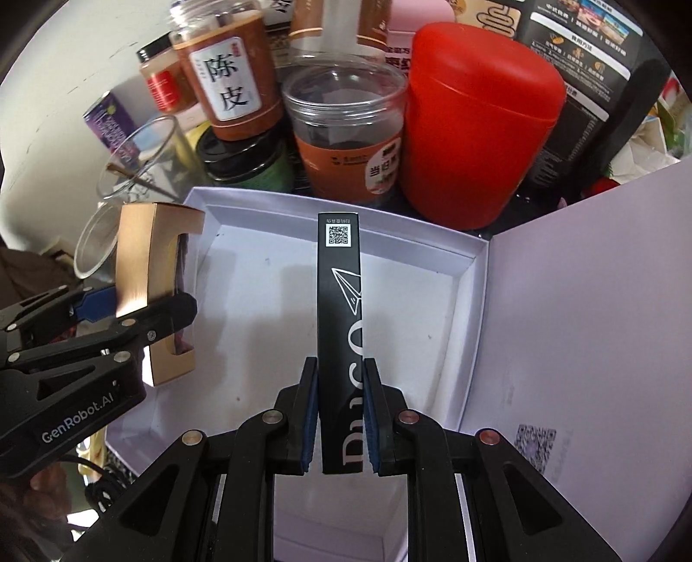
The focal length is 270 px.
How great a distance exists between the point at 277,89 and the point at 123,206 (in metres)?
0.12

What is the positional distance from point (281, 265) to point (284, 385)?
0.09m

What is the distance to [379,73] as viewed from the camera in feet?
0.39

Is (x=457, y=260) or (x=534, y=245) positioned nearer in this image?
(x=534, y=245)

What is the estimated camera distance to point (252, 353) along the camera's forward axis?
18.9 centimetres

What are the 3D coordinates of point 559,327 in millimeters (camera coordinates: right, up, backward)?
(90, -13, -82)

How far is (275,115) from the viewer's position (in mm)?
156

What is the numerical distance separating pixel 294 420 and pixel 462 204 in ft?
0.59

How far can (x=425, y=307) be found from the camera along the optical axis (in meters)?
0.19

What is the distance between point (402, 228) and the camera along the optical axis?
6.39 inches

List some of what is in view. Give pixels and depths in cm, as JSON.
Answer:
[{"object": "red plastic canister", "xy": [480, 129], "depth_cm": 11.2}, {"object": "gold box", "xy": [146, 276], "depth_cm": 10.9}, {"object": "QR code", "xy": [338, 235], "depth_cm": 11.3}]

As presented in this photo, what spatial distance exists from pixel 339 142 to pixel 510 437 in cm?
18.4

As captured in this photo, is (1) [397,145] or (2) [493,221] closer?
(1) [397,145]

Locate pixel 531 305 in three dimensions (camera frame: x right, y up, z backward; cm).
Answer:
(8.8, -0.5, -10.0)

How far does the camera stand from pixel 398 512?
0.14 metres

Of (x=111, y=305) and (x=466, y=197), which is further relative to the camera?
(x=466, y=197)

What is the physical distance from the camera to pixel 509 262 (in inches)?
4.80

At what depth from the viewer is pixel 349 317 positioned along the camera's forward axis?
0.11 metres
